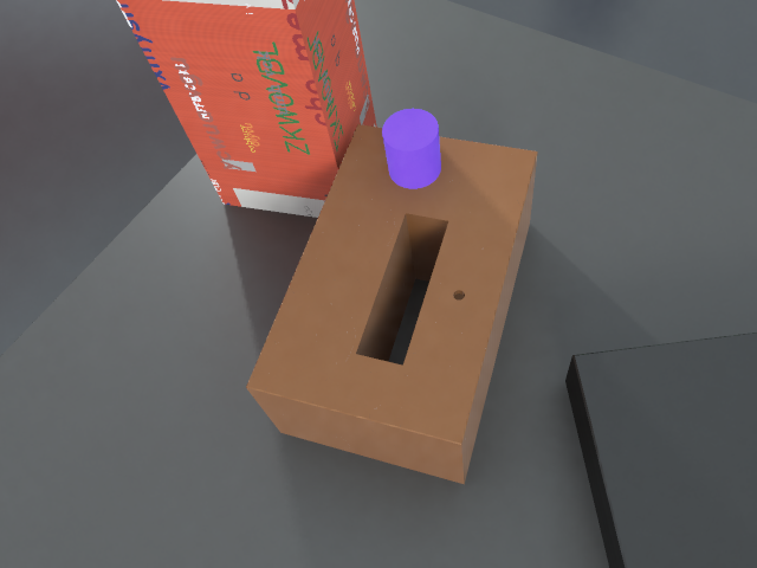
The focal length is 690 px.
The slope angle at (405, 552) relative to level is 0°.
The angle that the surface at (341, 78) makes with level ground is 90°.
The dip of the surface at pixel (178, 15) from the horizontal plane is 90°.
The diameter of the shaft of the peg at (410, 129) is 3 centimeters.
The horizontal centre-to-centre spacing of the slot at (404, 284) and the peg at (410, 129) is 7 centimeters.
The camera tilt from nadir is 31°.
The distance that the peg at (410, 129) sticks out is 3 centimeters.
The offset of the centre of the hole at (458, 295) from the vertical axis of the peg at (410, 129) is 8 centimeters.
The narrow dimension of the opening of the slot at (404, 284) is 2 centimeters.
